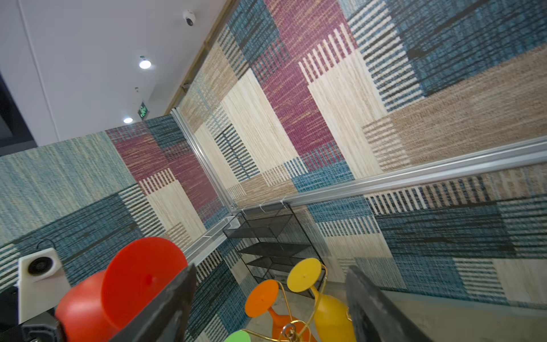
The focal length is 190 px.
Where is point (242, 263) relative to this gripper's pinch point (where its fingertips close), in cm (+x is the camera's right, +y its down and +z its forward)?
(-14.1, 39.8, 87.5)

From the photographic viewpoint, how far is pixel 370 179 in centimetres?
47.6

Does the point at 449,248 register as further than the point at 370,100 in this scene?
Yes

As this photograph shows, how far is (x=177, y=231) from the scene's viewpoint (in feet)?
2.661

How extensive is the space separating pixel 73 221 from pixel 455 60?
1061 mm

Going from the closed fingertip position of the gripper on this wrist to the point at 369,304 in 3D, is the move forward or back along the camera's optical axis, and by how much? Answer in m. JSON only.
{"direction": "back", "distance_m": 0.022}

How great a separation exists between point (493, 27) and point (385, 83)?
160 millimetres

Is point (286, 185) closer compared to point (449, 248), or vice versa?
point (449, 248)

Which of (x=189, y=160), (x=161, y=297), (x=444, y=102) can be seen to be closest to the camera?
(x=161, y=297)

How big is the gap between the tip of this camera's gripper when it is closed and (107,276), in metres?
0.158

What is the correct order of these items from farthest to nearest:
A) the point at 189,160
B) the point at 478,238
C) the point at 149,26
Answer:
1. the point at 149,26
2. the point at 189,160
3. the point at 478,238

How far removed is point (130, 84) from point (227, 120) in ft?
7.810

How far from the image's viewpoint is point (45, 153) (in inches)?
24.03

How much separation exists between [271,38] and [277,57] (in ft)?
0.151

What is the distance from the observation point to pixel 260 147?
0.714 meters

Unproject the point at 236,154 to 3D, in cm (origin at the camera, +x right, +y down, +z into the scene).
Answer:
(-14.3, -5.5, 81.4)

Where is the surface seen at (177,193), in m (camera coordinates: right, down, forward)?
(-0.411, 0.103, 0.851)

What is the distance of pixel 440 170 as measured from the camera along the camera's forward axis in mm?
372

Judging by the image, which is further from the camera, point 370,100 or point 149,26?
point 149,26

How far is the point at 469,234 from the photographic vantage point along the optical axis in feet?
1.509

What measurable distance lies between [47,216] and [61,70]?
6.323 feet

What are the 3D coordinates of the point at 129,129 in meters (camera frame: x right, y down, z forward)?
(-0.578, -0.150, 0.787)

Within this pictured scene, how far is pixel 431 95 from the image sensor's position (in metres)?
0.390

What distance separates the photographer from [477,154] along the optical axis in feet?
1.116

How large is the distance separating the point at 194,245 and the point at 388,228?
72.2 cm

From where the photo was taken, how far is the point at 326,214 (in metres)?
0.687

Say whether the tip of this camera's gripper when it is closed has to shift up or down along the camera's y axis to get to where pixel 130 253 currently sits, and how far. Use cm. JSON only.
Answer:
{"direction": "down", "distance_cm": 2.4}
